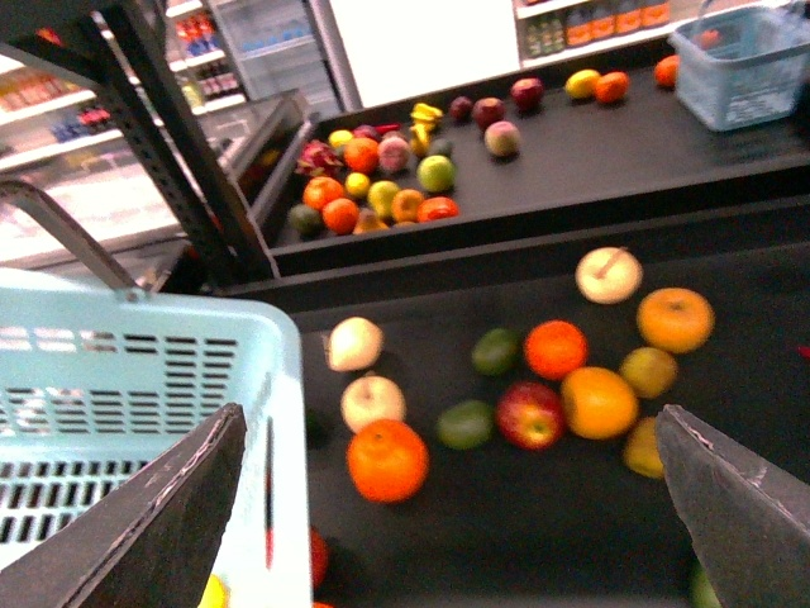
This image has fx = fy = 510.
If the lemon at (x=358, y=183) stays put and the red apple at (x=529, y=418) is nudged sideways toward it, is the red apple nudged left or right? Left.
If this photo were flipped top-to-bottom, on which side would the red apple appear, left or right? Right.
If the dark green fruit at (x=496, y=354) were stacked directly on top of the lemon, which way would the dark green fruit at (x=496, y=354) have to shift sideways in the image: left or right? Left.
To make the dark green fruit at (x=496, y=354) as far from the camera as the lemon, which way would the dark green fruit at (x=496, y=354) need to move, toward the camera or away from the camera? Away from the camera.
